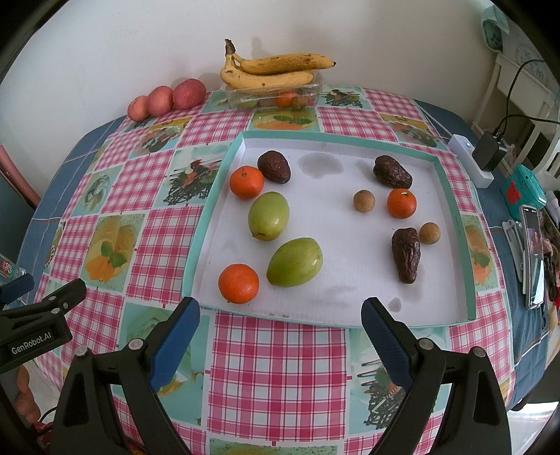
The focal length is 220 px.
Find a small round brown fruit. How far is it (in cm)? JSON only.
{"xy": [364, 201], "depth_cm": 21.5}
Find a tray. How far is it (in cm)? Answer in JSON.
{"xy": [331, 166], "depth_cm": 26.2}
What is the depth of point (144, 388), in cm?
4.5
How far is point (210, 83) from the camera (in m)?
0.414
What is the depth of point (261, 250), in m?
0.216
